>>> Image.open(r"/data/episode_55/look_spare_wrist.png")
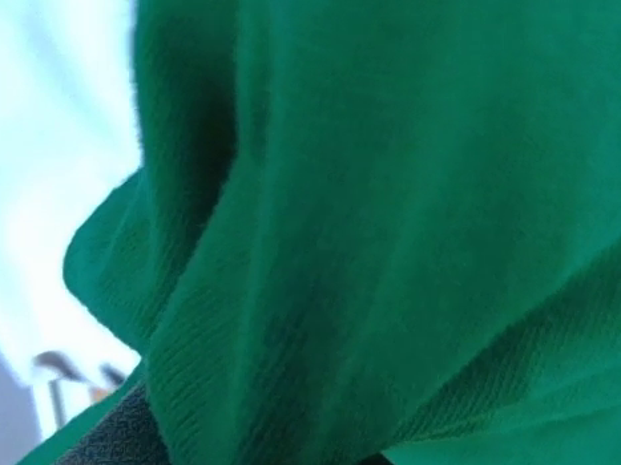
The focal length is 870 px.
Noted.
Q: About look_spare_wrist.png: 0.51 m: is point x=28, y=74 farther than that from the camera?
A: no
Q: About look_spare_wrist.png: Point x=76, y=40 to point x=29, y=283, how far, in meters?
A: Estimated: 0.088 m.
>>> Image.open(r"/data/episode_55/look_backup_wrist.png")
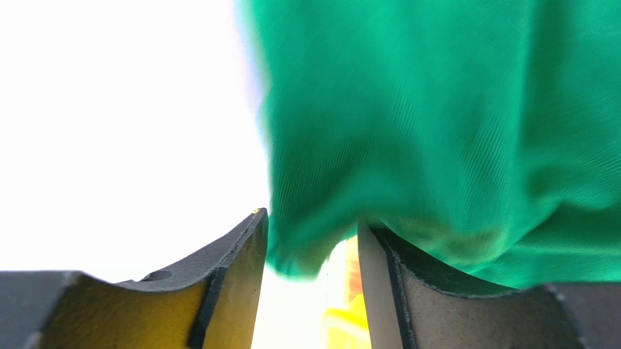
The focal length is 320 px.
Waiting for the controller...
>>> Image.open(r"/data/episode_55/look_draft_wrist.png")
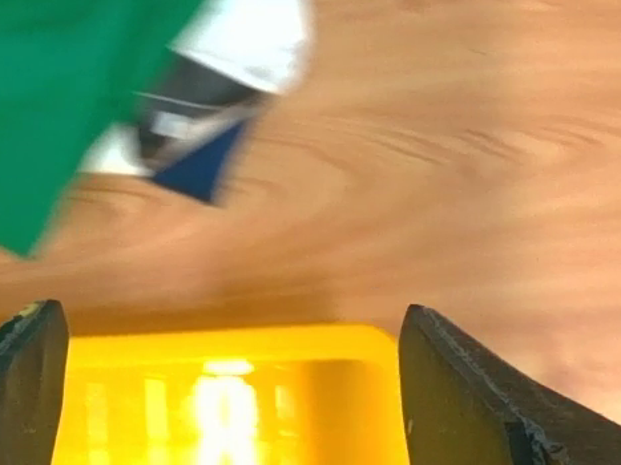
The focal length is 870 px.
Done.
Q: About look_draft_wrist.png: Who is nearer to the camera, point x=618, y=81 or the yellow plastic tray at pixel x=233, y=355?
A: That's the yellow plastic tray at pixel x=233, y=355.
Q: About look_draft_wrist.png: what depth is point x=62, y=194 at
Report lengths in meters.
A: 0.286 m from the camera.
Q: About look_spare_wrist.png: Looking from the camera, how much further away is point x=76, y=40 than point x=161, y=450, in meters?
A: Looks like 0.147 m.
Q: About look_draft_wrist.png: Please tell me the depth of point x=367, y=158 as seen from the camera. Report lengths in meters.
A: It's 0.369 m away.
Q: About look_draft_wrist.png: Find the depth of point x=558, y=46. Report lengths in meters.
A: Somewhere near 0.372 m.
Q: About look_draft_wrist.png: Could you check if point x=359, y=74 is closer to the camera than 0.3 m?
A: no
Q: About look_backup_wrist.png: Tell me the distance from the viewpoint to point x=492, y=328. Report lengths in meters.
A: Its depth is about 0.044 m.
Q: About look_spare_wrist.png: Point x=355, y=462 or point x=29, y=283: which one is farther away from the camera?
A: Farther: point x=29, y=283
